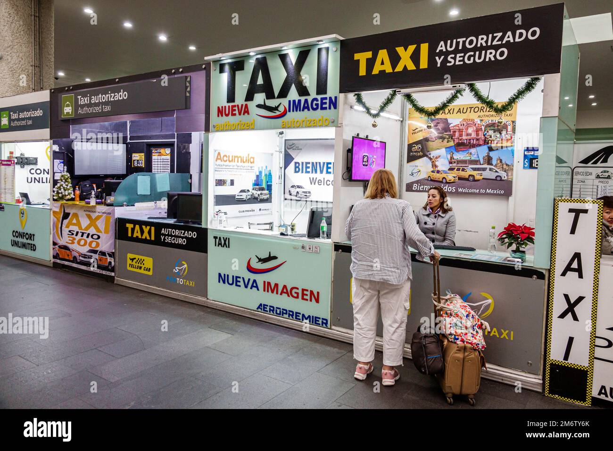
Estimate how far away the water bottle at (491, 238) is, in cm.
424.0
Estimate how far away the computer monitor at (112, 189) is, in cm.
641.8
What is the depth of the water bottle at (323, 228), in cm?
425.4
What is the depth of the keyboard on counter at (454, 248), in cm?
379.3
